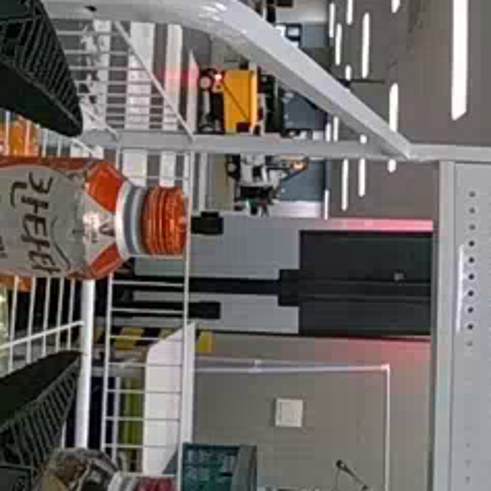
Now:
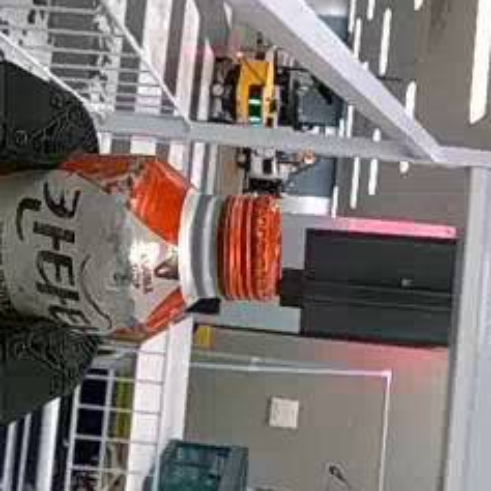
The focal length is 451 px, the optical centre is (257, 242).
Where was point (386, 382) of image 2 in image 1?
[385, 376]
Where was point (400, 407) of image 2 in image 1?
[402, 399]
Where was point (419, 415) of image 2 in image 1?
[420, 406]
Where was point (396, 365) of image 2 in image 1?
[394, 359]
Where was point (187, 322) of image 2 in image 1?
[189, 329]
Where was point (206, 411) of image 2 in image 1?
[212, 416]
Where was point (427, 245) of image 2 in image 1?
[418, 239]
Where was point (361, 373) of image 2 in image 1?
[361, 369]
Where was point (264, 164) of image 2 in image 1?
[253, 172]
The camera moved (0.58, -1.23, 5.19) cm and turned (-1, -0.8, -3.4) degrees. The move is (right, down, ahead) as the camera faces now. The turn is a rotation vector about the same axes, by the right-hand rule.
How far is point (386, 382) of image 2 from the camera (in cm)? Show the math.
Match in image 1: (385, 376)
Lens distortion: small
Without the rotation = (385, 376) rotated by (1, 0.8, 3.4) degrees = (383, 376)
Disparity in y = 376 − 382 = -6 px, too small to triangulate
Depth ≈ 192.9 cm
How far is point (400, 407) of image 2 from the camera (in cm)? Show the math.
Match in image 1: (402, 399)
Lens distortion: small
Without the rotation = (402, 399) rotated by (1, 0.8, 3.4) degrees = (399, 399)
Disparity in y = 399 − 407 = -8 px, too small to triangulate
Depth ≈ 193.3 cm
